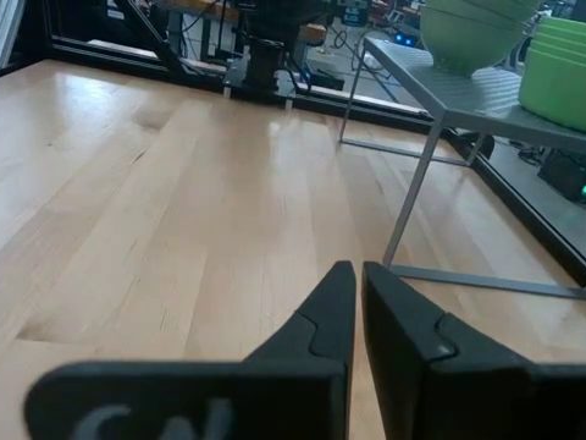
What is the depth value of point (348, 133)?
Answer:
approx. 68.5 cm
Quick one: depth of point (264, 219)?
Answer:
approx. 41.3 cm
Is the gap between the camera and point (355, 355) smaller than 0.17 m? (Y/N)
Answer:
N
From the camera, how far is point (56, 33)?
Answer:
approx. 73.9 cm
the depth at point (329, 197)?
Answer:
approx. 48.1 cm
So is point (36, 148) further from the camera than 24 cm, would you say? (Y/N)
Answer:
Y
